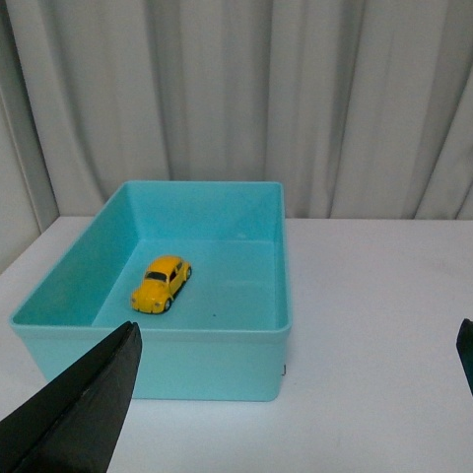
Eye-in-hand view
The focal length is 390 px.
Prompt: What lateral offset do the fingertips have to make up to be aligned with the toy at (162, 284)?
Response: 12.3 centimeters to the left

